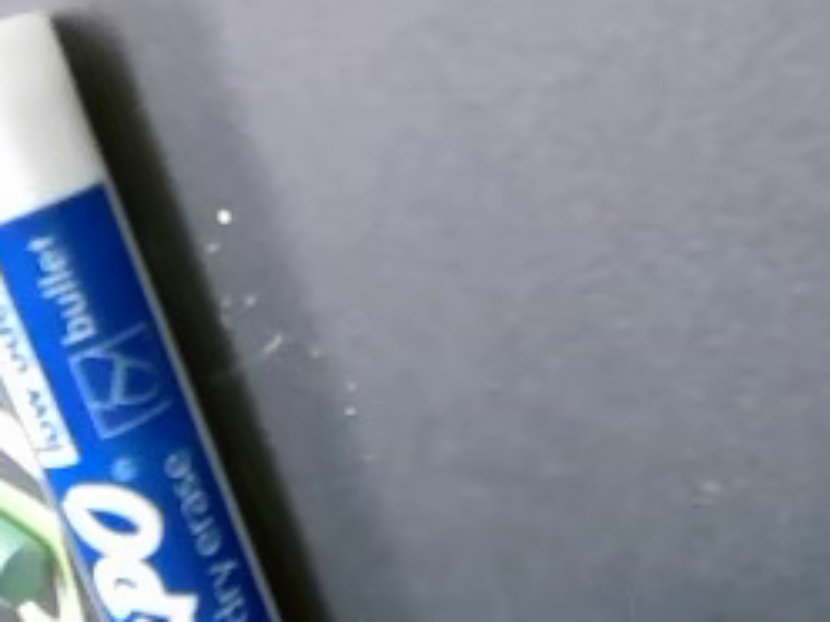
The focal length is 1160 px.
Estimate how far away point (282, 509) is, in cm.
12.5
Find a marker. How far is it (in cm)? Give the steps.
Location: (112, 439)
Edge pixels: (37, 461), (193, 401)
Apparent size = √((193 - 37)² + (461 - 401)²) = 167 px
Physical size ≈ 1.6 cm
Depth = focal length × physical size / apparent size = 1160 × 1.6 / 167 = 11.1 cm
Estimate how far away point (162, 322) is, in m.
0.12
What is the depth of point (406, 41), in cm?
8.9
